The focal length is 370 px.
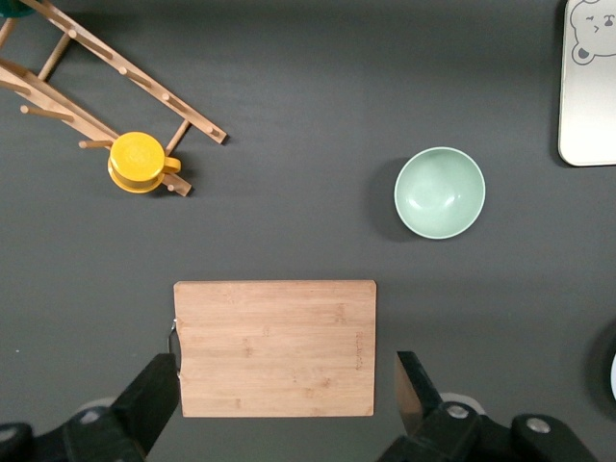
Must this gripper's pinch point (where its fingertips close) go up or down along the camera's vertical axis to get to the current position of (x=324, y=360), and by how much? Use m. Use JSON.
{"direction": "down", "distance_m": 0.149}

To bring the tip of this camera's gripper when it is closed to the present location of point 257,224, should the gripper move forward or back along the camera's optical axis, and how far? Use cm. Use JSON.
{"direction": "forward", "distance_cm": 44.5}

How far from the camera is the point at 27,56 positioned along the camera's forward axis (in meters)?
0.57

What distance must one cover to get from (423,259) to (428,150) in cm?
17.9

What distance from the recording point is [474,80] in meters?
0.58

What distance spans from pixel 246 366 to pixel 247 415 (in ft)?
0.30

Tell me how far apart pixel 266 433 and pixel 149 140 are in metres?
0.53

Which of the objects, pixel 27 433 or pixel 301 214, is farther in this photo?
pixel 301 214

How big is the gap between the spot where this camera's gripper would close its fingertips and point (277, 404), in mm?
530

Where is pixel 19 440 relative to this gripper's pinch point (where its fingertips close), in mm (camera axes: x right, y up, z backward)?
(-64, 10, 69)

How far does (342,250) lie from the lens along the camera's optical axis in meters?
0.61

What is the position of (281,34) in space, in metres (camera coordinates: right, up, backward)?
(-0.045, 0.308, -0.568)

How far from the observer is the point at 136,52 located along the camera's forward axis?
0.57m

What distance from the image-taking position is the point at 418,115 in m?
0.59

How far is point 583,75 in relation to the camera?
0.57 m

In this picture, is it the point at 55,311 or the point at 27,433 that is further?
the point at 55,311

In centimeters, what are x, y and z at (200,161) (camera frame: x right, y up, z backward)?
(-17.6, 11.8, -59.4)

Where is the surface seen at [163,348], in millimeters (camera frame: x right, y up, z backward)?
(-254, -196, -638)

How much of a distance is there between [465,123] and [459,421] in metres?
0.57

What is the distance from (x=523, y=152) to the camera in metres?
0.59

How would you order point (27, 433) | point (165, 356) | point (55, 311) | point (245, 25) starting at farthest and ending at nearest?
point (55, 311), point (245, 25), point (165, 356), point (27, 433)

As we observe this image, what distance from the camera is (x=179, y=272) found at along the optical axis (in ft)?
2.03

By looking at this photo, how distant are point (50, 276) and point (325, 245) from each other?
46.3 cm

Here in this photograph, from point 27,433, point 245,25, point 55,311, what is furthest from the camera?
point 55,311

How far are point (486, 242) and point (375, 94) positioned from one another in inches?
11.82

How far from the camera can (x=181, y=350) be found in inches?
24.68
